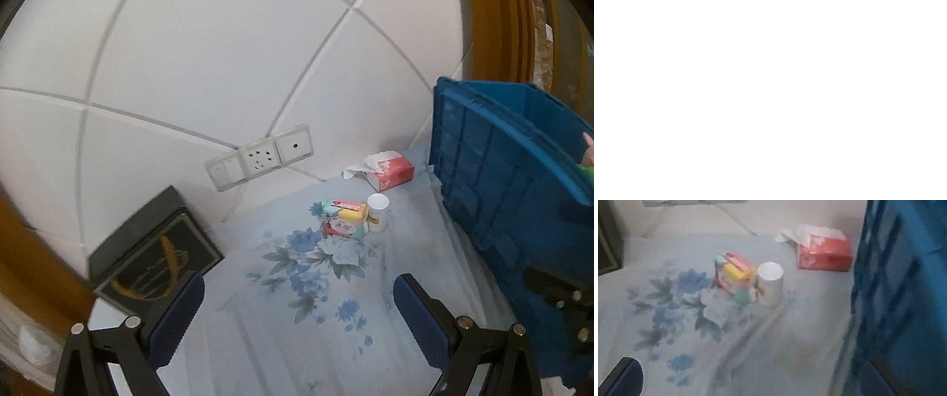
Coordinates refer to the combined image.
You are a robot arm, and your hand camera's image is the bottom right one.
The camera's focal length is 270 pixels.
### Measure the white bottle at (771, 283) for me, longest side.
8.2 cm

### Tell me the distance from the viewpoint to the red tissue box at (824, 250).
52.4 cm

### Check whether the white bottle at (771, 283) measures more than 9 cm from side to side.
no

